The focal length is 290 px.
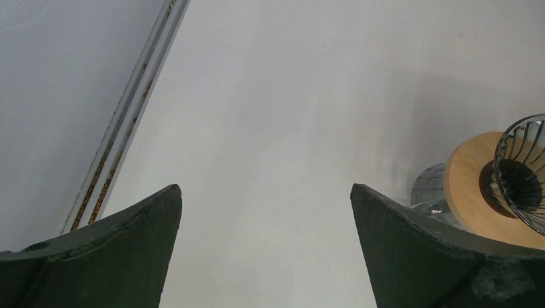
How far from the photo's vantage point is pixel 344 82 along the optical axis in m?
0.442

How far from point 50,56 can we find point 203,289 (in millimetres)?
338

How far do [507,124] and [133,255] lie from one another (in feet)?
1.688

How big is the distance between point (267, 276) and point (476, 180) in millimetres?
259

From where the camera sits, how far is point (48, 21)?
0.324m

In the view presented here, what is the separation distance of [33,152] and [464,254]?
1.436 feet

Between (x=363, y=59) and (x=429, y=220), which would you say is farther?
(x=363, y=59)

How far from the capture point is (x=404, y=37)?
466mm

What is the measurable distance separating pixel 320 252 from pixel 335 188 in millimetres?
88

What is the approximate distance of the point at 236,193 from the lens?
0.394 m

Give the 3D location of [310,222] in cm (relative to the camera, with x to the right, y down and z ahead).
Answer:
(5.0, 9.1, 38.3)

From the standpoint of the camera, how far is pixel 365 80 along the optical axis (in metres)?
0.443

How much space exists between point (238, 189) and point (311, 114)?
0.152 meters

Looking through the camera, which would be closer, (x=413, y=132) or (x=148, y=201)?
(x=148, y=201)

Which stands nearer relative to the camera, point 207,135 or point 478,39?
point 207,135

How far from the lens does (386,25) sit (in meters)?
0.472

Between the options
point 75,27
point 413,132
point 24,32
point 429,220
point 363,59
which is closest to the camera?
point 429,220

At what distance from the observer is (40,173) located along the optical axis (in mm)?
363

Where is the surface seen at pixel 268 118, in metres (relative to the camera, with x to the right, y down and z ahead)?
(-0.006, -0.052, 0.426)

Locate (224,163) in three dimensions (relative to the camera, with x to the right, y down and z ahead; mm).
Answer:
(-68, 13, 406)

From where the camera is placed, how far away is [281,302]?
1.165 feet

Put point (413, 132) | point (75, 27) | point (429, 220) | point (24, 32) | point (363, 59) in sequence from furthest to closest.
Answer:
point (363, 59), point (413, 132), point (75, 27), point (24, 32), point (429, 220)

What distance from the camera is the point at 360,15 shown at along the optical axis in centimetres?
47.8
